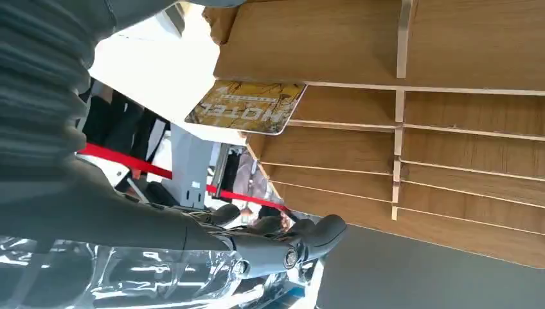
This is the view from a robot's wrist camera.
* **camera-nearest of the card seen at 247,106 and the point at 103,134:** card seen at 247,106
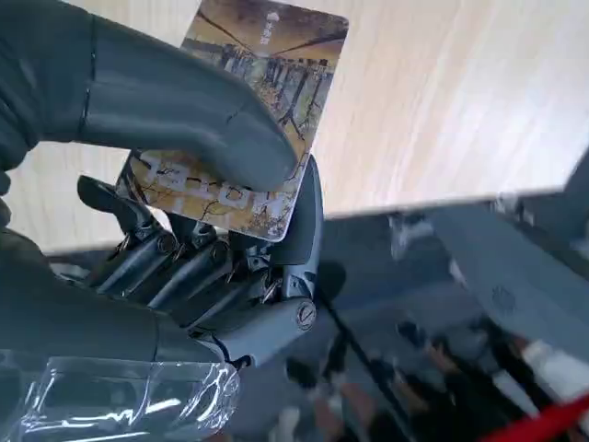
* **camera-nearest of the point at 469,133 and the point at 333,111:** point at 333,111
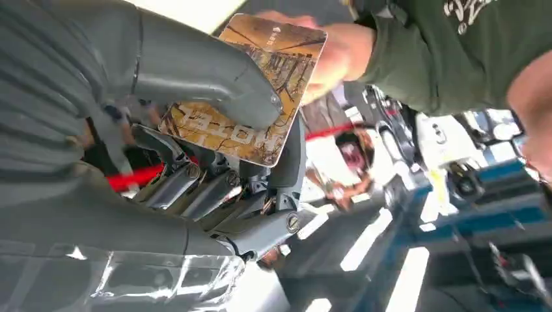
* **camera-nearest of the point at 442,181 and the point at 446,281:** point at 442,181
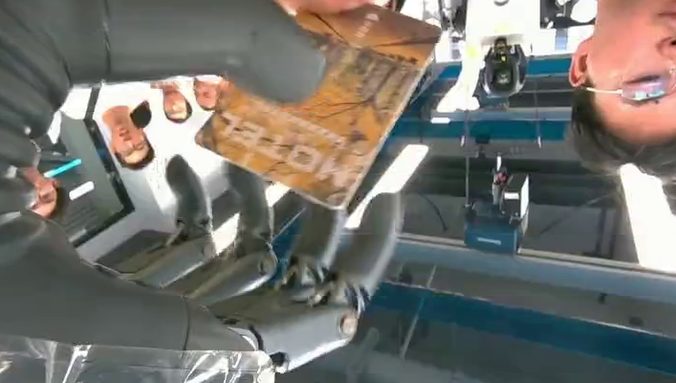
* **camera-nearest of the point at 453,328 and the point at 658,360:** point at 658,360
